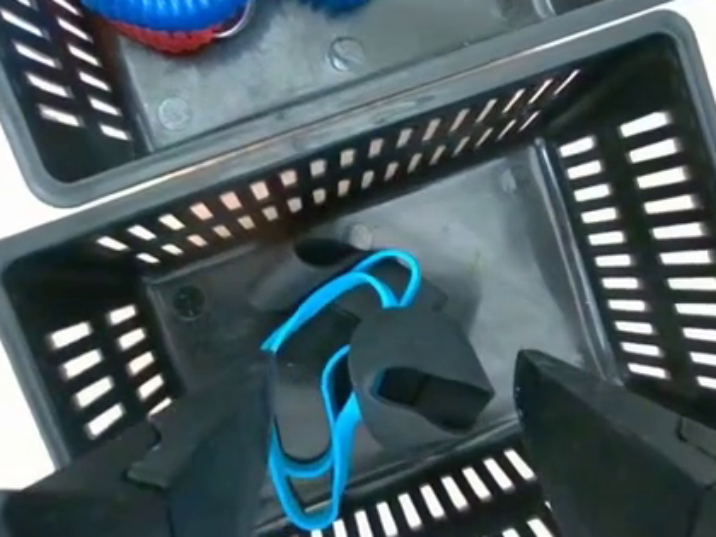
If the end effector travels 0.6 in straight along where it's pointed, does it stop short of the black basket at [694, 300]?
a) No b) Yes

b) Yes

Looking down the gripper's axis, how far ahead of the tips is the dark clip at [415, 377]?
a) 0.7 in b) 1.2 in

b) 1.2 in

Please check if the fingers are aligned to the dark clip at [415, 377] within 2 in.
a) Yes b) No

a) Yes

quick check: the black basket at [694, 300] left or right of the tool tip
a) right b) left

a) right

